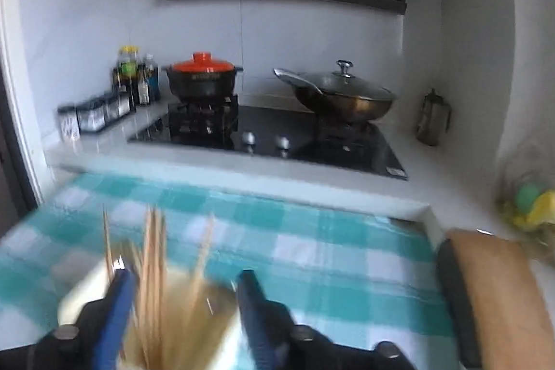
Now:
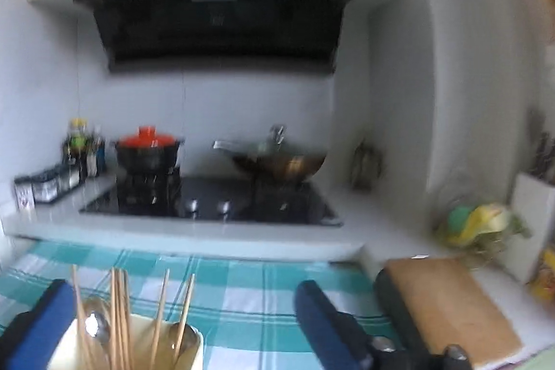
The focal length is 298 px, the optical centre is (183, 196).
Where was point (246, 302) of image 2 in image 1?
[298, 252]
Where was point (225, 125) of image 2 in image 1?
[287, 55]
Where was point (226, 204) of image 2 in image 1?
[285, 140]
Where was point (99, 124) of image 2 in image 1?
[151, 50]
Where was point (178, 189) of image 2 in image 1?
[235, 120]
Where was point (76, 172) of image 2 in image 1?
[126, 100]
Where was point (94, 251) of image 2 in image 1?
[141, 184]
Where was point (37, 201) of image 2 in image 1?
[83, 131]
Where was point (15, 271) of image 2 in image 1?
[56, 206]
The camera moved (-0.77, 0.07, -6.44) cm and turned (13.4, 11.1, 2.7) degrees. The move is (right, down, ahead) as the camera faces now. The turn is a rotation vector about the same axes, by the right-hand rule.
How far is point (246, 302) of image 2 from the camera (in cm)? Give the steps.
Same point in image 1: (298, 252)
Lens distortion: too large to triangulate
Depth ≈ 55.7 cm
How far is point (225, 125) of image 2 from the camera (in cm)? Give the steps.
Same point in image 1: (287, 55)
Lens distortion: too large to triangulate
Depth ≈ 118.4 cm
